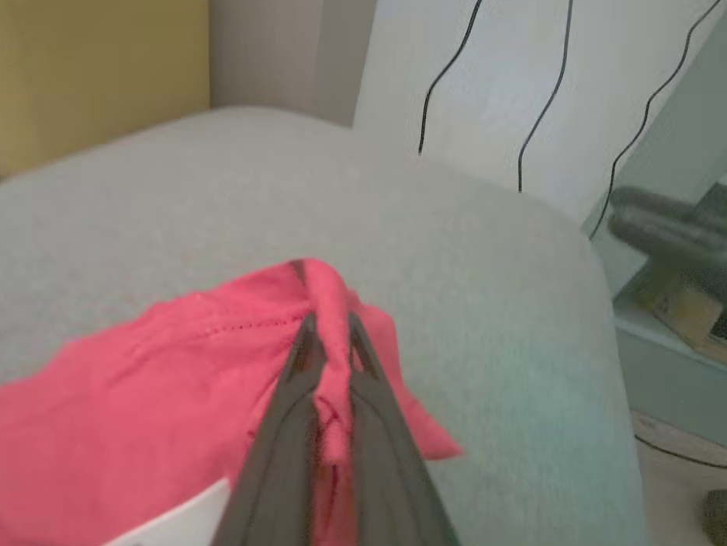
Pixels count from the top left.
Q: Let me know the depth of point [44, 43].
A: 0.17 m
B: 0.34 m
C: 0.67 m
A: B
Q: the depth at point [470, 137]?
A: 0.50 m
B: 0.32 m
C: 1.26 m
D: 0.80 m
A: D
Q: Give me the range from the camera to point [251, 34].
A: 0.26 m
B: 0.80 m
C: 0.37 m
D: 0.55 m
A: D
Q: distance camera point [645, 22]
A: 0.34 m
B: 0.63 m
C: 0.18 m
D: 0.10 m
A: B
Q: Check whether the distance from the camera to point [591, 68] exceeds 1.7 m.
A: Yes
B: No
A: B
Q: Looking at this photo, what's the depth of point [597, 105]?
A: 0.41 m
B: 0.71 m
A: B
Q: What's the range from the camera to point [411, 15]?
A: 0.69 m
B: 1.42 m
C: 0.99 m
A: A
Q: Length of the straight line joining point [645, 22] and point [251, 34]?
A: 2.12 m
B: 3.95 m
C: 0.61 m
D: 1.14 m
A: C
